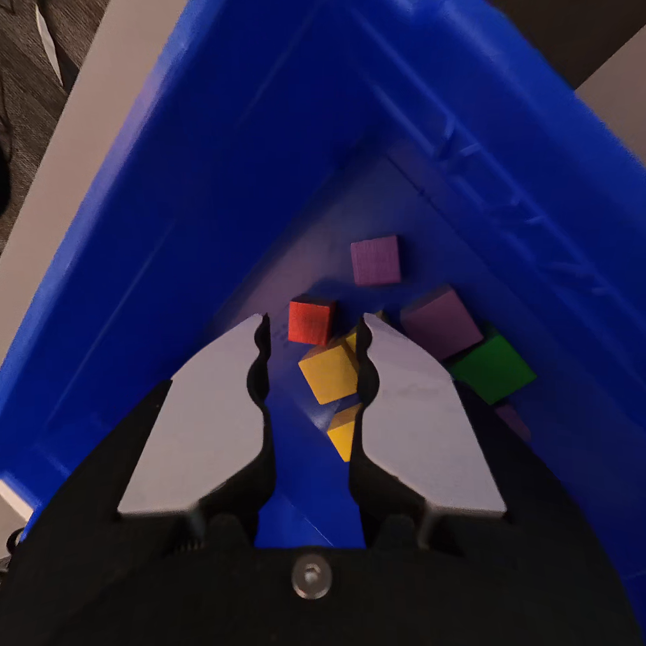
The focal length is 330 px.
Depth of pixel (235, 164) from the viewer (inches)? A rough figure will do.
4 inches
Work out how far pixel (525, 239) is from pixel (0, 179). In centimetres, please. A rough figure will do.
163 centimetres
